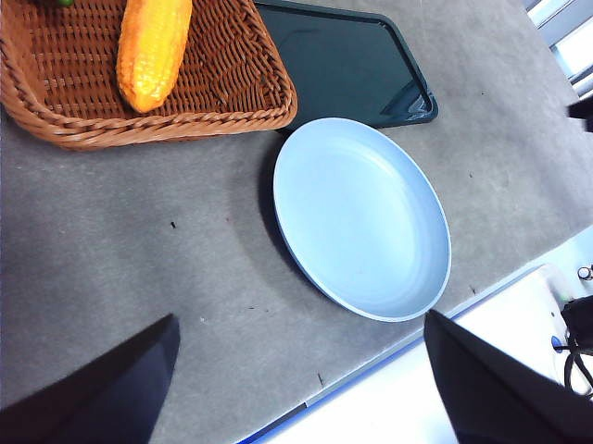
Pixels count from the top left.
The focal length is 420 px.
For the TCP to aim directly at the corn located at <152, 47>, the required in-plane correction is 0.10 m to the left and 0.08 m up.
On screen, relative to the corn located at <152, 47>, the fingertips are lower.
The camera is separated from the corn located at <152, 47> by 0.29 m.
